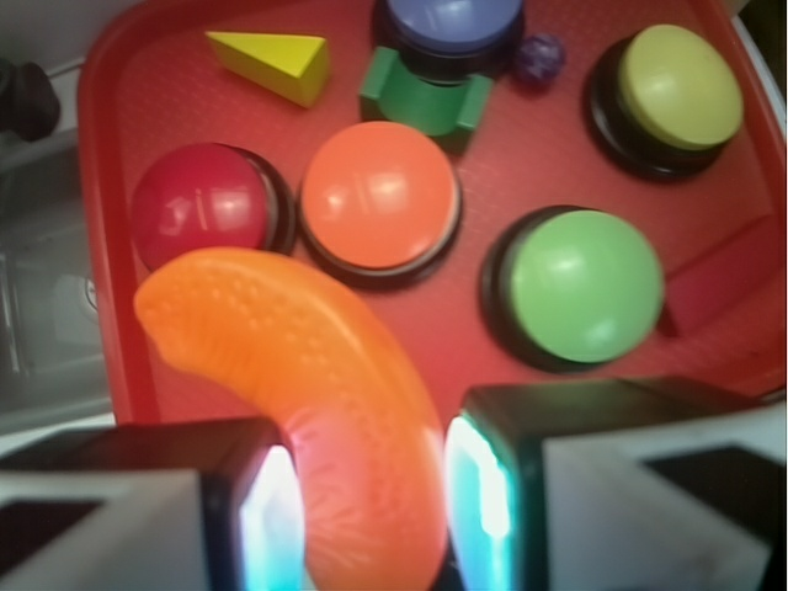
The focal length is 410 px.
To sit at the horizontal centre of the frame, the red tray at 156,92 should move right.
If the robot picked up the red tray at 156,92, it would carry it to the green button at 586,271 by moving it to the right in the frame.
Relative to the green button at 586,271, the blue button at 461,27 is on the left in the image.
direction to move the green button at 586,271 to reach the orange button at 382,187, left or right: left
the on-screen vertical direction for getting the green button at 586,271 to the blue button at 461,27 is up
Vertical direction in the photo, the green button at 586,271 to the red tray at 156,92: up.
